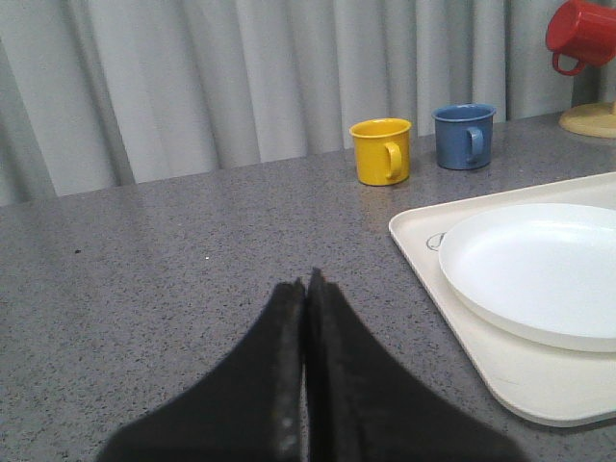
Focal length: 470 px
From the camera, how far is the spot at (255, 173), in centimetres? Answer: That's 71.1 centimetres.
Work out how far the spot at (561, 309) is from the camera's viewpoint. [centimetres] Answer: It's about 33.9 centimetres away.
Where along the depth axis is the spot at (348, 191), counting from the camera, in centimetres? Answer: 60.3 centimetres, roughly.
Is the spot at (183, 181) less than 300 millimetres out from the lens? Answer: no
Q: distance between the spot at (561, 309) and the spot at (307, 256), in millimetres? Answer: Just about 221 millimetres.
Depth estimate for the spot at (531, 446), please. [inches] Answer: I'd estimate 9.8 inches.
